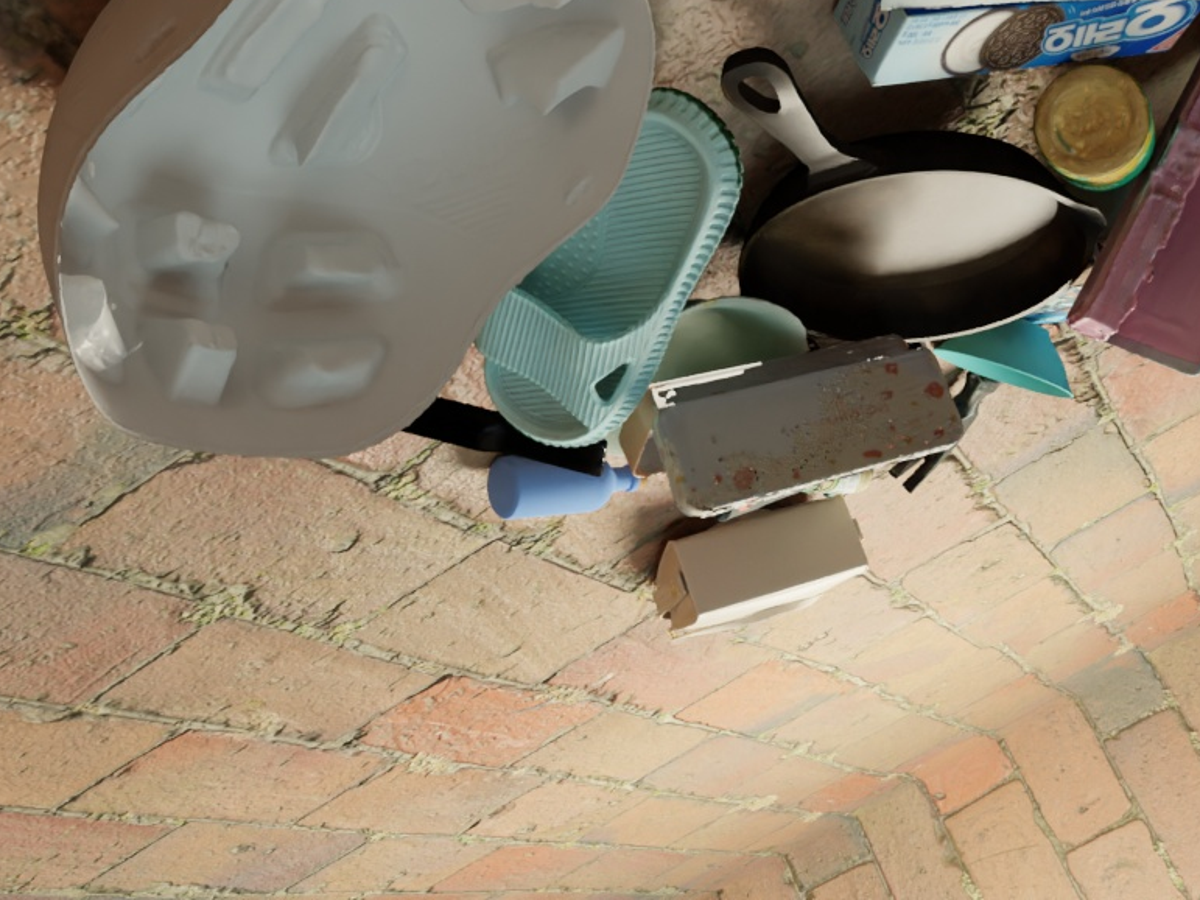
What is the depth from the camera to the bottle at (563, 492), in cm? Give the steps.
Edge pixels: (488, 473), (638, 486)
Actual size across the view ≈ 11.7 cm
Apparent size = sqrt((638 - 488)^2 + (486 - 473)^2) = 151 px
Focal length ≈ 1430 px
Depth = focal length * actual size / apparent size = 1430 * 11.7 / 151 = 110.8 cm
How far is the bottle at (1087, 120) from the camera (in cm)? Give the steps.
Edge pixels: (1094, 64), (1094, 191)
Actual size across the view ≈ 8.2 cm
Apparent size = 191 - 64 = 127 px
Depth = focal length * actual size / apparent size = 1430 * 8.2 / 127 = 92.3 cm
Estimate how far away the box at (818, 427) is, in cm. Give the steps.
Edge pixels: (631, 466), (952, 394)
Actual size across the view ≈ 22.5 cm
Apparent size = sqrt((952 - 631)^2 + (466 - 394)^2) = 329 px
Depth = focal length * actual size / apparent size = 1430 * 22.5 / 329 = 97.8 cm
